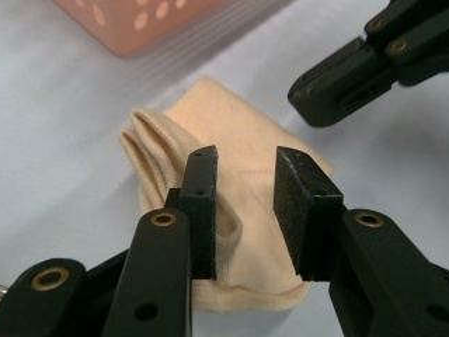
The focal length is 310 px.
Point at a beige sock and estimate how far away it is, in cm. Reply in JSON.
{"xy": [211, 118], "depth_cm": 15.1}
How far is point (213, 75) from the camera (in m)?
0.183
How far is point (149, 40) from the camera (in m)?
0.175
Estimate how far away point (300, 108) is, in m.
0.140
